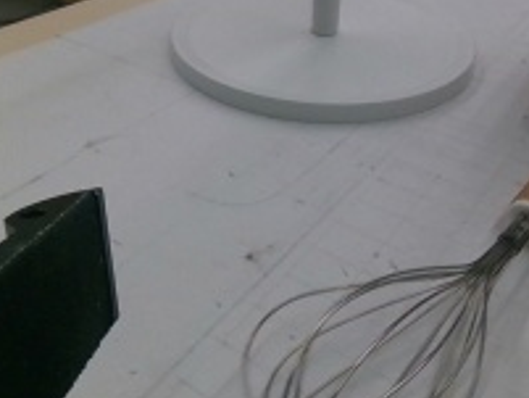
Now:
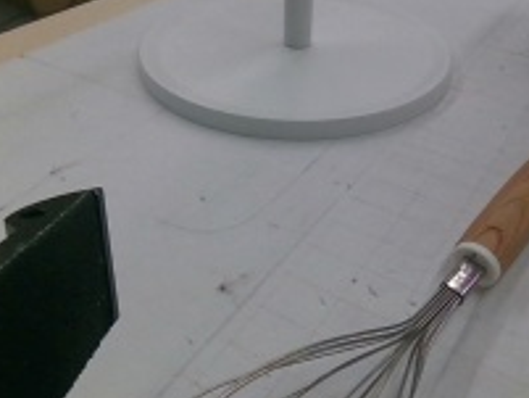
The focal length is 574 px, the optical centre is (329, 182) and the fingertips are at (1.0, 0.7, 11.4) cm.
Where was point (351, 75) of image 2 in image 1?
[377, 63]
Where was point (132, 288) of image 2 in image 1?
[163, 254]
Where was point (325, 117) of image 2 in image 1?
[350, 101]
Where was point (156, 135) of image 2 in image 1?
[187, 114]
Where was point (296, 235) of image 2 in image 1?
[320, 211]
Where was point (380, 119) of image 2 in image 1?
[404, 105]
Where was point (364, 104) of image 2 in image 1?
[389, 90]
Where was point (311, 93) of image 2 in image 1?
[338, 79]
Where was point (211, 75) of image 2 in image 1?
[240, 59]
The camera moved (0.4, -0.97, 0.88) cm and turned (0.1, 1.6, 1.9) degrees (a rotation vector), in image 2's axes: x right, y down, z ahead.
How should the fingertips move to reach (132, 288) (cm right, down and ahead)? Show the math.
In image 1: (163, 254)
Lens distortion: small
Corrected for the turn = (163, 254) rotated by (-0.1, -1.6, -1.9) degrees = (148, 261)
Parallax in y = 261 − 288 = -27 px
Pixels from centre = 261 − 182 = 79 px
Depth = (focal length × move down − pixels from centre × move ahead) / parallax = (574 × (-0.97) − 79 × 0.88) / (-27) = (-556.78 − 69.52) / (-27) = -626.3 / (-27) = 23.2 cm
Right of the camera = (x − centre x) × depth / focal length = (132 − 329) × 23.2 / 574 = -8.0 cm
Down from the camera = (y − centre y) × depth / focal length = (288 − 182) × 23.2 / 574 = 4.3 cm
From the fingertips = (right, down, depth) − fingertips = (-8.0, 4.3, 23.2) − (1.0, 0.7, 11.4) = (-9.0, 3.6, 11.8) cm
Between the fingers? no
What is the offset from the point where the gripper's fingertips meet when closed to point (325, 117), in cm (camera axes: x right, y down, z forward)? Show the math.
In image 1: (350, 101)
Lens distortion: small
Corrected for the turn = (350, 101) rotated by (-0.1, -1.6, -1.9) degrees = (331, 102)
Parallax in y = 102 − 117 = -15 px
Pixels from centre = 102 − 182 = -80 px
Depth = (focal length × move down − pixels from centre × move ahead) / parallax = (574 × (-0.97) − (-80) × 0.88) / (-15) = (-556.78 − (-70.4)) / (-15) = -486.38 / (-15) = 32.4 cm
Right of the camera = (x − centre x) × depth / focal length = (325 − 329) × 32.4 / 574 = -0.2 cm
Down from the camera = (y − centre y) × depth / focal length = (117 − 182) × 32.4 / 574 = -3.7 cm
From the fingertips = (right, down, depth) − fingertips = (-0.2, -3.7, 32.4) − (1.0, 0.7, 11.4) = (-1.2, -4.4, 21.0) cm
Between the fingers? no
